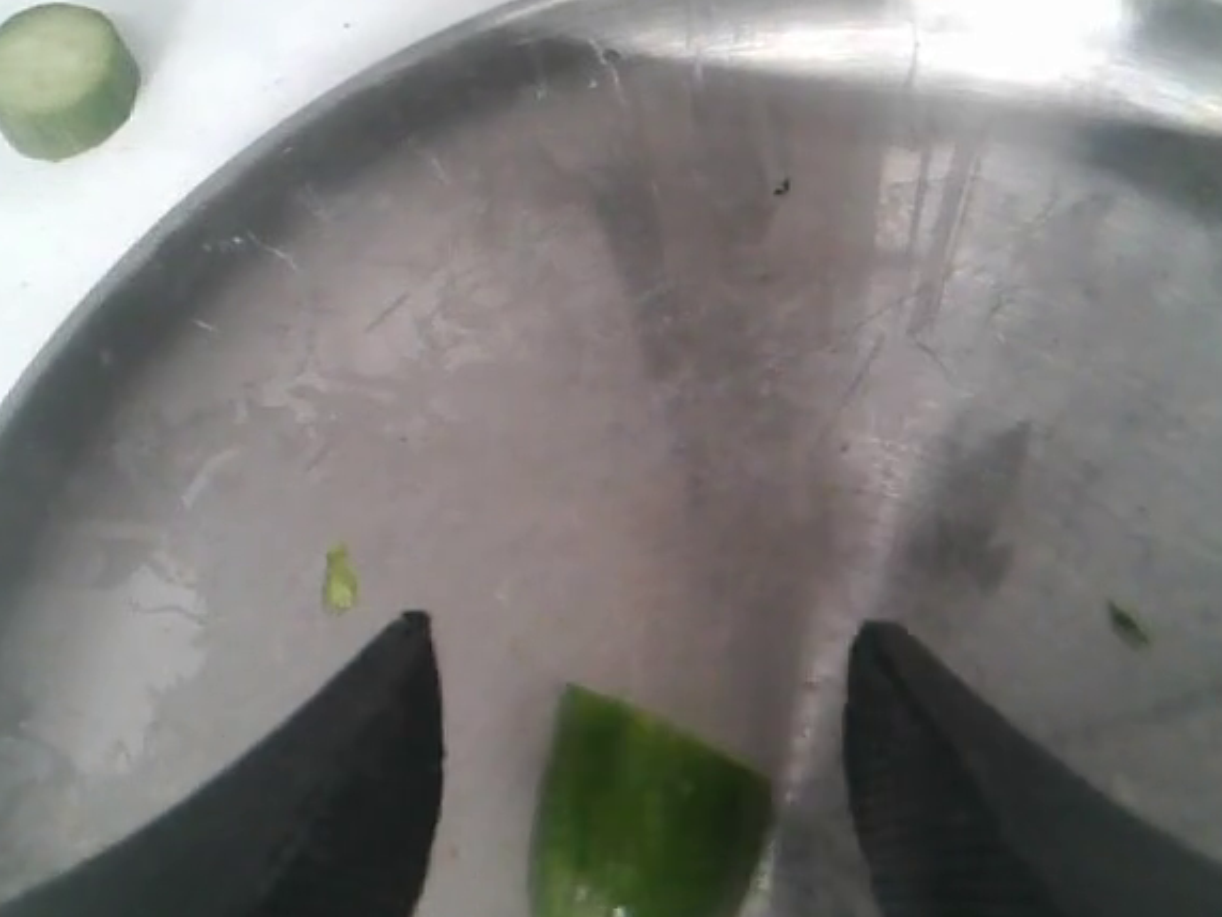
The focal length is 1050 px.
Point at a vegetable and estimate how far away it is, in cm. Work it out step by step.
Location: (648, 841)
Edges: (535, 822), (755, 874)
Apparent span = √((755 − 535)² + (874 − 822)²) = 226 px
Actual span ≈ 2.9 cm
Depth = focal length × actual span / apparent span = 1050 × 2.9 / 226 = 13.5 cm
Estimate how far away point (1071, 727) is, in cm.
13.0
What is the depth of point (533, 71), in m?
0.179
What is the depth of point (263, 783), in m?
0.082
